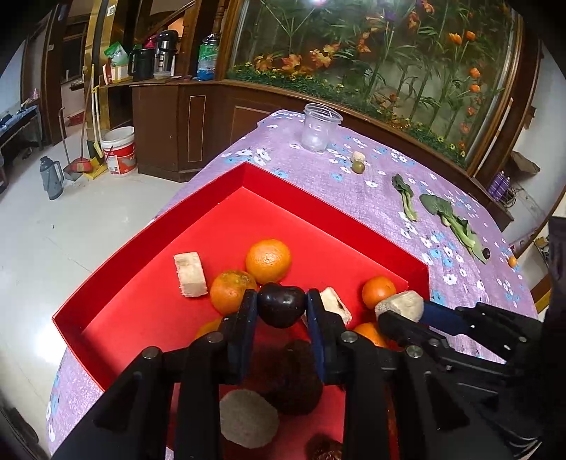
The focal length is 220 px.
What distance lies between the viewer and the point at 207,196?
19.2 centimetres

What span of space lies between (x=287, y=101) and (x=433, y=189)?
96.3cm

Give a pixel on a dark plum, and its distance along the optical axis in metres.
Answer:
(281, 303), 0.109 metres

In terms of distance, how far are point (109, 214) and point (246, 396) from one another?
151.3 centimetres

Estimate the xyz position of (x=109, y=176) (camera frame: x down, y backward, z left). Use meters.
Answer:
(-0.511, -1.311, 1.417)

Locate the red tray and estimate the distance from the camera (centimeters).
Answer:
(149, 248), 14.5 centimeters

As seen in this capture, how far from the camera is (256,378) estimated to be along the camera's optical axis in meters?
0.121

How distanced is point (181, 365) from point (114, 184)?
5.876ft

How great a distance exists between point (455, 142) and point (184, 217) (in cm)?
167.1

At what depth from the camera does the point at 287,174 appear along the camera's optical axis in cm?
32.0

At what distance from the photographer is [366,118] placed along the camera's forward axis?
41.43 inches

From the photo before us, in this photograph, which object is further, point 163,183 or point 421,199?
point 163,183

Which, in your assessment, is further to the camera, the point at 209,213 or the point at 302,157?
the point at 302,157

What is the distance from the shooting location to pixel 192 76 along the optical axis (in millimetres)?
1004

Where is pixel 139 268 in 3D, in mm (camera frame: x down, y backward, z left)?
(24, -142, 112)

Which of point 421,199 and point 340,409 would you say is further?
point 421,199

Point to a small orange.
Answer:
(512, 261)

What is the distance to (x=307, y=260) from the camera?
0.202 m

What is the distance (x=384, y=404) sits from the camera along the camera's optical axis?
4.3 cm

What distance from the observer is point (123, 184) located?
4.232 ft
